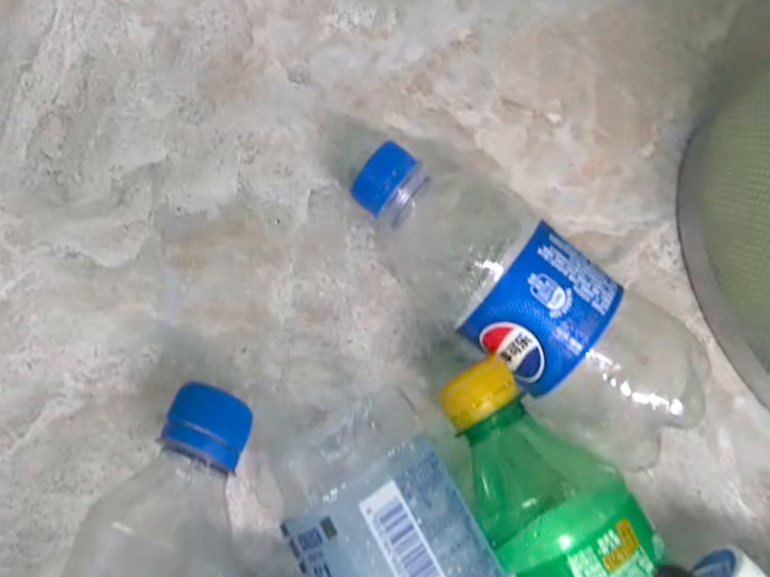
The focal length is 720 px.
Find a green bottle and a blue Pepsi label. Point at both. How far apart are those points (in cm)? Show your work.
Green bottle: at (572, 535), depth ≈ 24.5 cm
Blue Pepsi label: at (543, 314), depth ≈ 27.9 cm
Offset across the image ≈ 6.5 cm
Depth offset = 27.9 - 24.5 = 3.4 cm
Total distance = sqrt(offset across the image^2 + depth offset^2) = sqrt(6.5^2 + 3.4^2) = 7.3 cm
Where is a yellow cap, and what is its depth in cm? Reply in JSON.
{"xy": [479, 394], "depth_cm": 27.4}
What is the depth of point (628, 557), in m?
0.242
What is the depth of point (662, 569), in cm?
9.2
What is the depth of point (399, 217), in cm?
31.1
